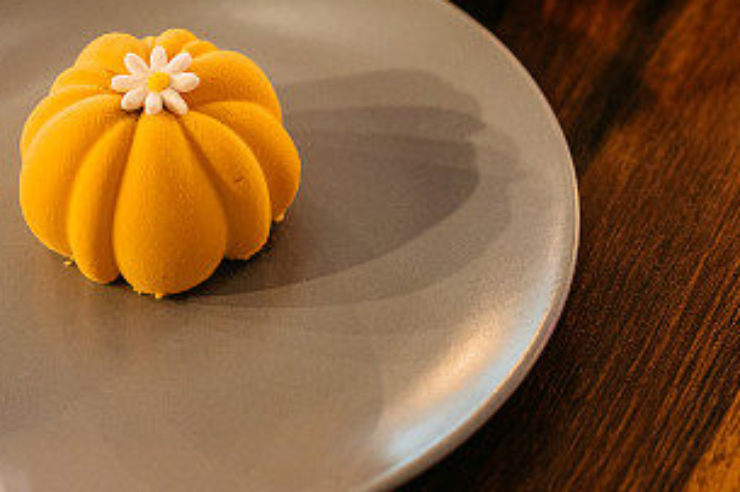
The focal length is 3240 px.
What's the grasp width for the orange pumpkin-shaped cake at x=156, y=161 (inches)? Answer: 2.6 inches
